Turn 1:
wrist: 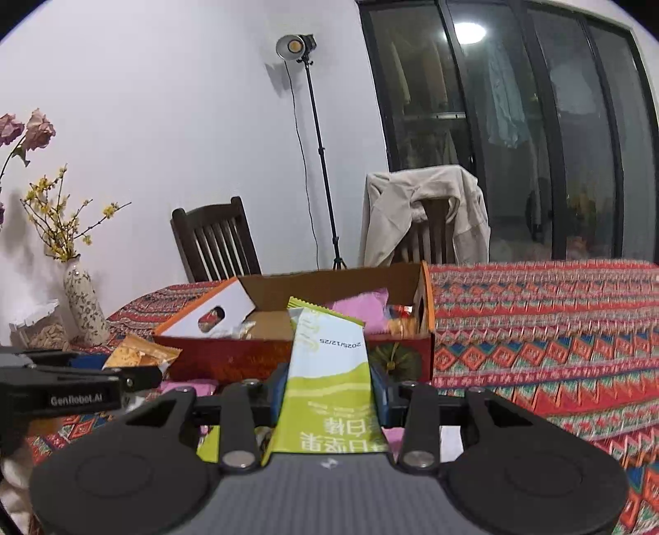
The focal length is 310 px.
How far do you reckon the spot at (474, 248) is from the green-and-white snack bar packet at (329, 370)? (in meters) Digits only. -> 1.215
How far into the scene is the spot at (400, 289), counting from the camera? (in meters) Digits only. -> 0.467
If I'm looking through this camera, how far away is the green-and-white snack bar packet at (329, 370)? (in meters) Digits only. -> 0.118
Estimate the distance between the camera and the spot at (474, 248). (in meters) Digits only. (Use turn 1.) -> 1.156
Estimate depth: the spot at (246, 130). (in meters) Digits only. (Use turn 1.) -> 1.280
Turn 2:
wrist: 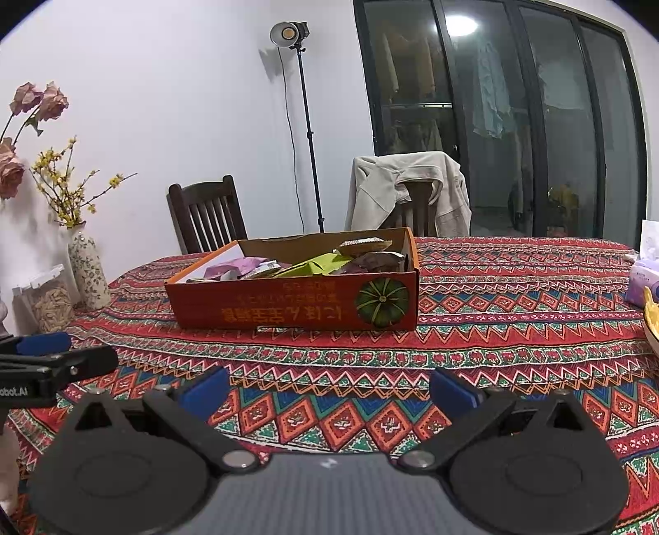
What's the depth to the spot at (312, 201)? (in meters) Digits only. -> 1.868
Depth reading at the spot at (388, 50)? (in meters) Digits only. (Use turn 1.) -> 1.569
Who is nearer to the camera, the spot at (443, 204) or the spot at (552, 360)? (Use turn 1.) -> spot at (552, 360)
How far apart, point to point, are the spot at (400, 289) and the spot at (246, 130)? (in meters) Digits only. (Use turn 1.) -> 1.247
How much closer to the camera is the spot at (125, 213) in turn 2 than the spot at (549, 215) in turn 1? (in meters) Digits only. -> 1.050
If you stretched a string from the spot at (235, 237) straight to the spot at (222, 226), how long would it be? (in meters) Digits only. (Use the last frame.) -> 0.096
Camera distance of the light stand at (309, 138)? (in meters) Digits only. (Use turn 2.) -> 1.692
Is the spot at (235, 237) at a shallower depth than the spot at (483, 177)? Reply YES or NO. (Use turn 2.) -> YES
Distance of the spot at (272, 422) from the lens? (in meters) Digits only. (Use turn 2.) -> 0.228
